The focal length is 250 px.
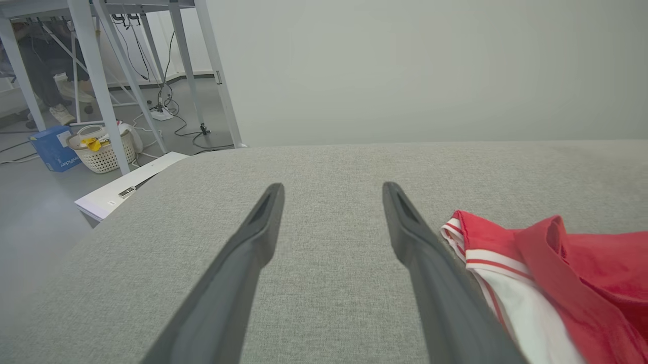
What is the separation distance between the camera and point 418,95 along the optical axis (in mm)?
568

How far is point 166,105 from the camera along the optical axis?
1893 millimetres

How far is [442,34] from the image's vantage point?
1.629ft

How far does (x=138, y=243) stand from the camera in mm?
264

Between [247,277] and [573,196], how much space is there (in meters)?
0.358

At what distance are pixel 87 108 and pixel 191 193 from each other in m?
2.430

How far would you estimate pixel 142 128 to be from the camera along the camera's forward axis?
1.551 m

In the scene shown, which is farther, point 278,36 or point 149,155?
point 149,155

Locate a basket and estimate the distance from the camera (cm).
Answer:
(103, 149), 105.8 cm

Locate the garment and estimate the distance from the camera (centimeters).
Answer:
[547, 273], 16.2 centimeters

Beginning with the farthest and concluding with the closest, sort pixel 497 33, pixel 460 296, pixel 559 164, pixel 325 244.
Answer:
pixel 497 33 → pixel 559 164 → pixel 325 244 → pixel 460 296

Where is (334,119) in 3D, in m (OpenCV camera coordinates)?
(0.027, -0.138, 0.628)

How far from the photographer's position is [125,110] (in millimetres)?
1963

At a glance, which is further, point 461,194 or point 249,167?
point 249,167

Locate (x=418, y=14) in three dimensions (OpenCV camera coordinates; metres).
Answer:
(0.187, -0.314, 0.481)

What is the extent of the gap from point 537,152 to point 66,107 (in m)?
2.904

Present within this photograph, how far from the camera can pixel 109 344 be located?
0.177 metres

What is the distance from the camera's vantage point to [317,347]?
0.168 m

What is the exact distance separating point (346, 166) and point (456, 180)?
14.3 cm
